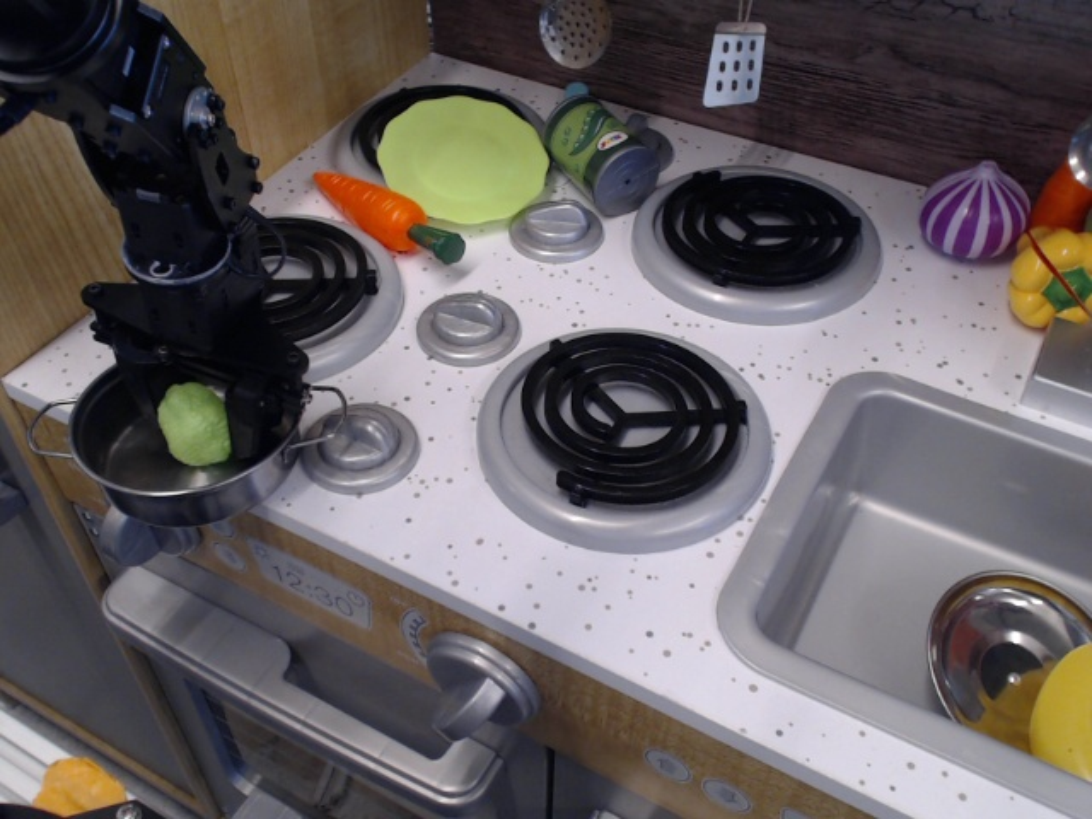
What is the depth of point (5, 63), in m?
0.264
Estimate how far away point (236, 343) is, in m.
0.427
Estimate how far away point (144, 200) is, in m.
0.366
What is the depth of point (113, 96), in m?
0.303
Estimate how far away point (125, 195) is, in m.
0.366
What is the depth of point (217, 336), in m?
0.422
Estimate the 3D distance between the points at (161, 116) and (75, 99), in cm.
3.0
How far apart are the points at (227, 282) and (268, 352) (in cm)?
3.2
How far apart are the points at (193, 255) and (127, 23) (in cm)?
11.9
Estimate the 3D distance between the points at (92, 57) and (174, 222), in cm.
10.6
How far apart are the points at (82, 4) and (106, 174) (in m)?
0.114
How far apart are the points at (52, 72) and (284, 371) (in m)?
0.166
